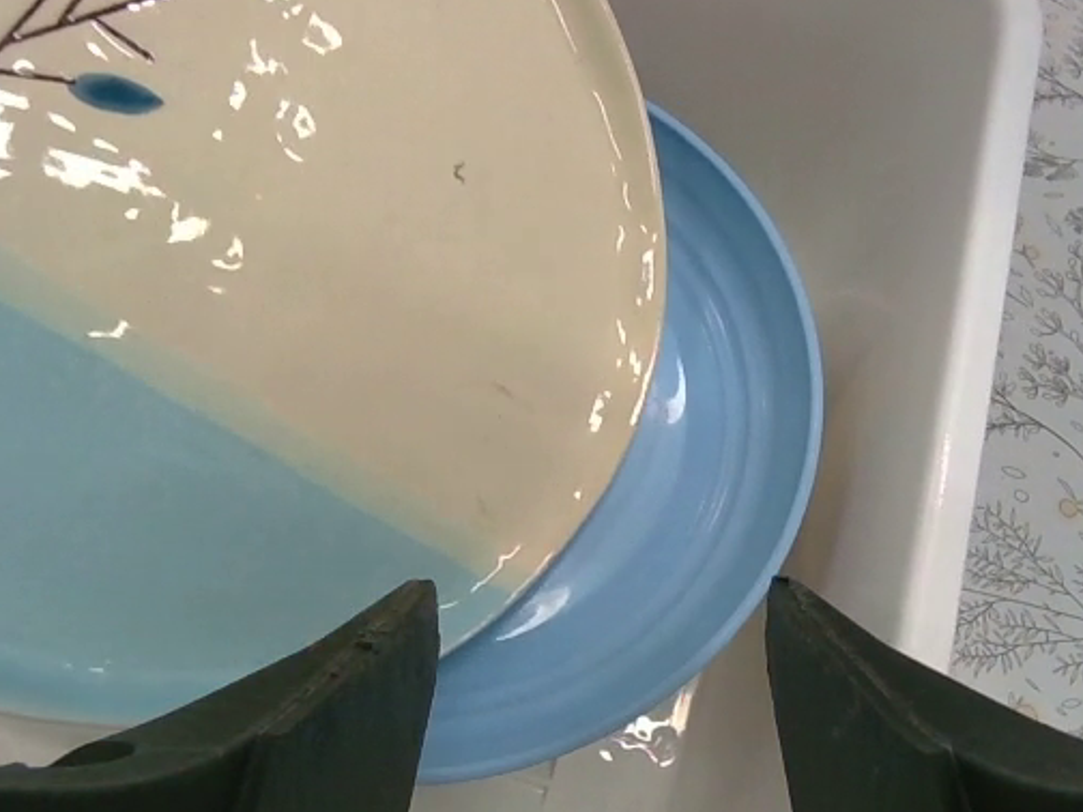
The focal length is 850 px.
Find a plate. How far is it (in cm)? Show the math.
Position in the image: (686, 538)
Edge pixels: (560, 755), (765, 214)
Apparent size = sqrt((765 - 560)^2 + (755 - 214)^2) = 579 px
Real size ≈ 14.7 cm
Depth = focal length * real size / apparent size = 850 * 14.7 / 579 = 21.6 cm
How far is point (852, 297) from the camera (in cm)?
26.3
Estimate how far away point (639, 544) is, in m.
0.212
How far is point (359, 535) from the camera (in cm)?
18.2
